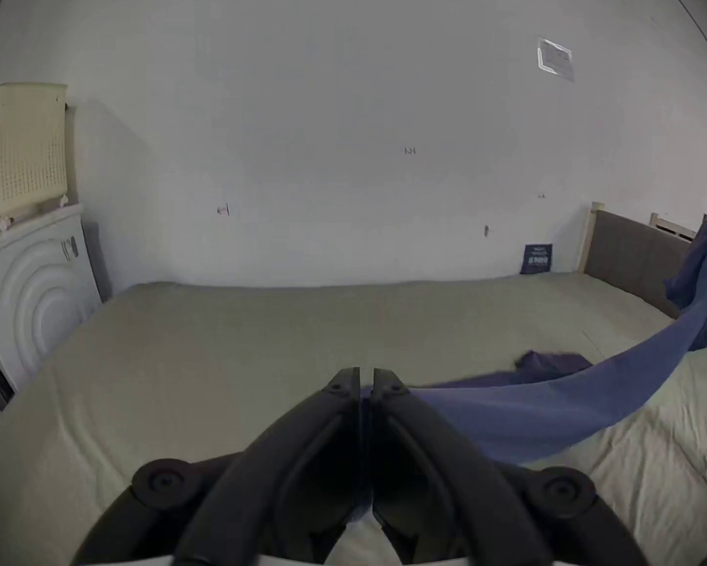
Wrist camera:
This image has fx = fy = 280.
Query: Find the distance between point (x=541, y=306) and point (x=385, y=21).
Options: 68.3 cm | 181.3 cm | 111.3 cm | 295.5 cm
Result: 111.3 cm
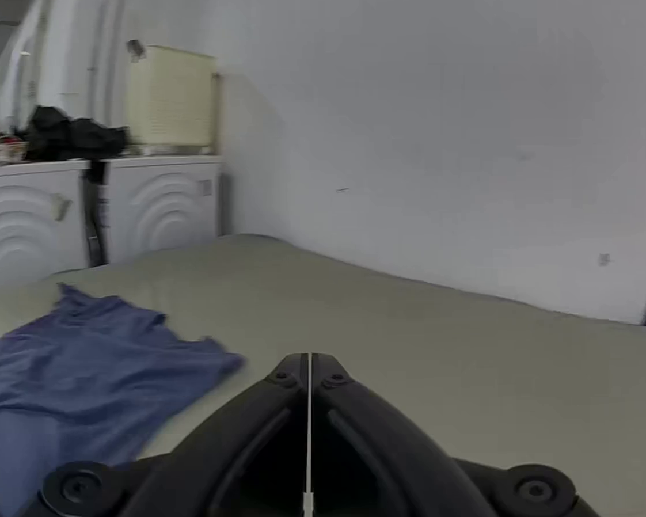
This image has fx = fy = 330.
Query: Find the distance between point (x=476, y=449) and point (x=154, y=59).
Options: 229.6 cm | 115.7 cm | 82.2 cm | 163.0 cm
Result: 163.0 cm
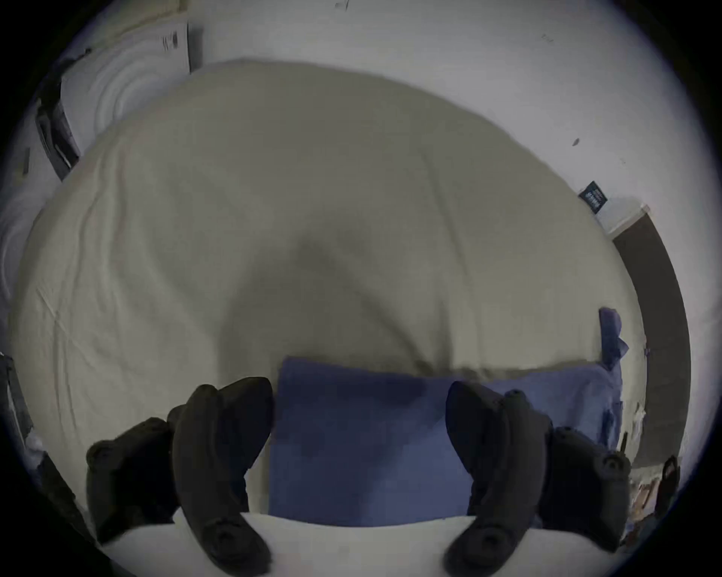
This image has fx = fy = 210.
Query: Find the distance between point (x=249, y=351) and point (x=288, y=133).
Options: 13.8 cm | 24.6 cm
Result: 24.6 cm
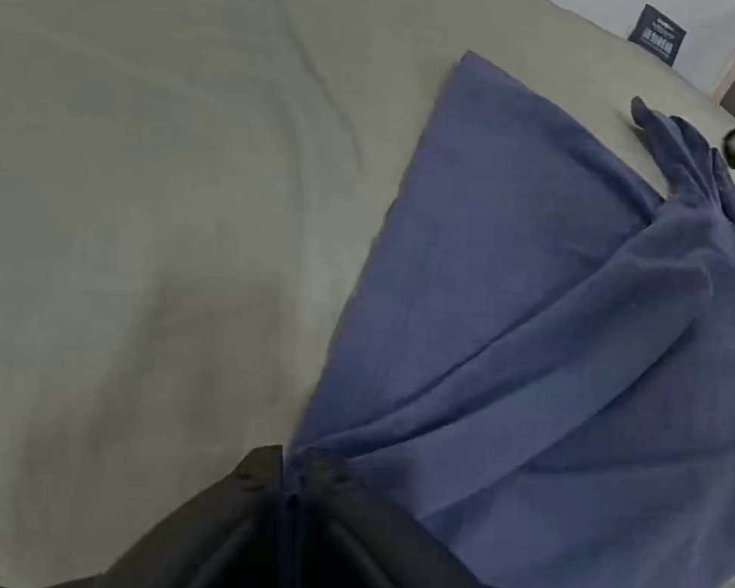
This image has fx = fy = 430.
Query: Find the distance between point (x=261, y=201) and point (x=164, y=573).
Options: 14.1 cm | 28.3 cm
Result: 14.1 cm
